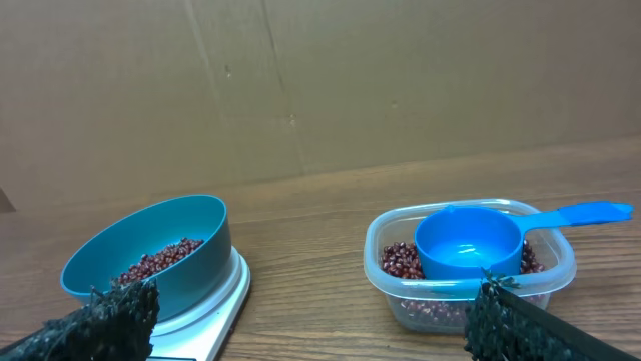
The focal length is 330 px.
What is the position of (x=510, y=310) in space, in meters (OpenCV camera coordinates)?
(0.047, 0.032, 0.079)

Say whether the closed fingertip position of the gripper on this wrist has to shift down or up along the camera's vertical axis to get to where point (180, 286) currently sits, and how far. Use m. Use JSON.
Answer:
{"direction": "down", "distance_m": 0.063}

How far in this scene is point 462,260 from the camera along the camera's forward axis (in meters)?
0.31

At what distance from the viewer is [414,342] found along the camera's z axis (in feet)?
0.93

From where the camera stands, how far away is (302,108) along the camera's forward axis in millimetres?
610

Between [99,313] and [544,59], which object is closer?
[99,313]

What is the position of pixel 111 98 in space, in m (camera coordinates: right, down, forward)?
(-0.431, -0.168, 0.673)

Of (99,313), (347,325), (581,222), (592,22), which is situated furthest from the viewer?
(592,22)

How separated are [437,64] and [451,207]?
31.5 cm

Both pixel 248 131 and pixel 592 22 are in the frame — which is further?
pixel 248 131

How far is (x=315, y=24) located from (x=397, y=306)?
46.3 centimetres

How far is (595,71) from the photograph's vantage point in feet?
1.64

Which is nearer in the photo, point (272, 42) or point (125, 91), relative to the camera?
point (272, 42)

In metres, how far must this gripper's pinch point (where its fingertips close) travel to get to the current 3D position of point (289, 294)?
0.29

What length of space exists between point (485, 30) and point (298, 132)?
0.35 metres

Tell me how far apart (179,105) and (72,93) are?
0.25m

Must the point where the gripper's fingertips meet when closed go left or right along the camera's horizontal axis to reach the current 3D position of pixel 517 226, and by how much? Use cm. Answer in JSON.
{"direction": "right", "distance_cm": 17.2}

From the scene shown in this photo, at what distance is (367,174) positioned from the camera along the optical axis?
1.988ft

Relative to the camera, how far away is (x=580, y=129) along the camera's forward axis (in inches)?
21.20

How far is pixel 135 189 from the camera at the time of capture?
2.497 ft

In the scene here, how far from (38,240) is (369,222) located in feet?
2.22

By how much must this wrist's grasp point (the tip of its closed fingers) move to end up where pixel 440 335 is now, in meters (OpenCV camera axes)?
(0.107, 0.102, 0.189)

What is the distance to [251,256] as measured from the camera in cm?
44.9

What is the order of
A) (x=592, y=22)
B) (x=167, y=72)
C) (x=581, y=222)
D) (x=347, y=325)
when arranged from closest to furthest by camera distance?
(x=581, y=222) → (x=347, y=325) → (x=592, y=22) → (x=167, y=72)

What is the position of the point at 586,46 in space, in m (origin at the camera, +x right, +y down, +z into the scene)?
(0.408, -0.201, 0.490)

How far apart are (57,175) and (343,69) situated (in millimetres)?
741

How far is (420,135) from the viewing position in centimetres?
59.1
